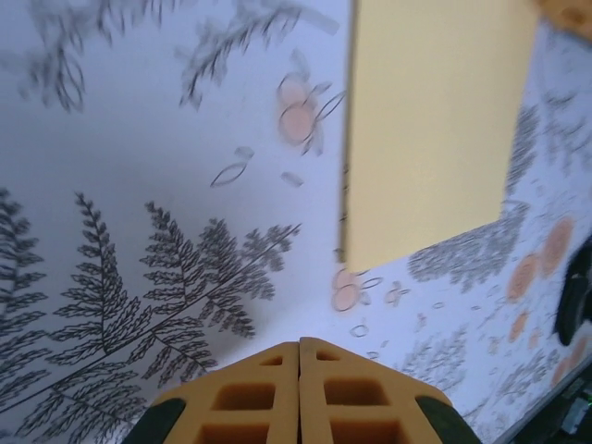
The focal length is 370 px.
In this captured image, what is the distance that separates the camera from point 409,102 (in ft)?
0.37

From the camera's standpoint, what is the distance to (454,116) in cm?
12.8

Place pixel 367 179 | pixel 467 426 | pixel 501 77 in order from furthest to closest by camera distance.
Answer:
1. pixel 501 77
2. pixel 367 179
3. pixel 467 426

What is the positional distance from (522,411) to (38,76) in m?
0.36

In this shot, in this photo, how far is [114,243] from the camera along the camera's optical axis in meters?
0.07

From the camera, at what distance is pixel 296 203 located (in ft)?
0.32

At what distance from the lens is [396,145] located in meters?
0.12

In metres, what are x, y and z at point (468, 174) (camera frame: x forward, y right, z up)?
(0.143, 0.070, 0.019)

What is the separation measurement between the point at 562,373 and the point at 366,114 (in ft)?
1.15

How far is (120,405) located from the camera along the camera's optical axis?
8.5 cm

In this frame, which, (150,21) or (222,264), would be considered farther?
(222,264)

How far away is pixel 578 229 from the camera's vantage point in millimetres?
239

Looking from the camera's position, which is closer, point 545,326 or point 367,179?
point 367,179

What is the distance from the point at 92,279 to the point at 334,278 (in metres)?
0.07

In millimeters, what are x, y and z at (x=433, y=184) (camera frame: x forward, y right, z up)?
(132, 51, 14)

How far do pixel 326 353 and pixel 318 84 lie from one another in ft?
0.21

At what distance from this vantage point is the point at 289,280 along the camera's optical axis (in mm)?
105

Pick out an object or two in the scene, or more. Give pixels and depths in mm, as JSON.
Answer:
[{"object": "paper", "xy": [435, 121], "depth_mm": 122}]
